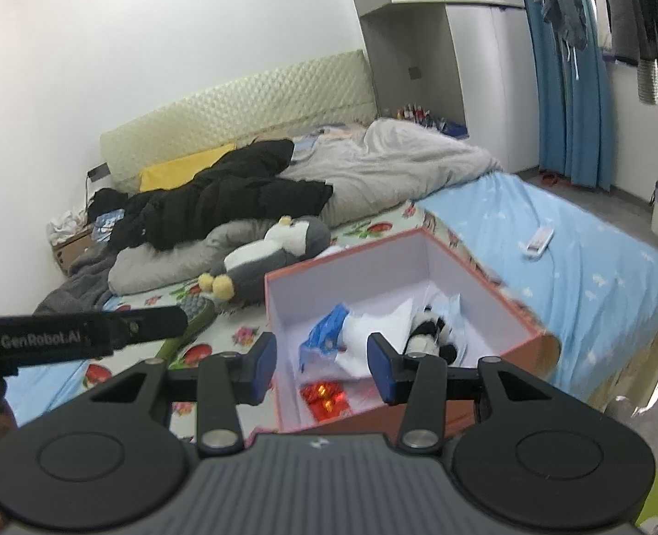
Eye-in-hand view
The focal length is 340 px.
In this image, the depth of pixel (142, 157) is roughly 1.882 m.
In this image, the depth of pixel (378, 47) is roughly 1.942 m.
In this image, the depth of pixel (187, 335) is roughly 0.667 m.
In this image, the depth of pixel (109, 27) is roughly 1.498 m.
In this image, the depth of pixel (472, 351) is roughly 0.480 m.
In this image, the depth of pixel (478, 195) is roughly 0.933 m.
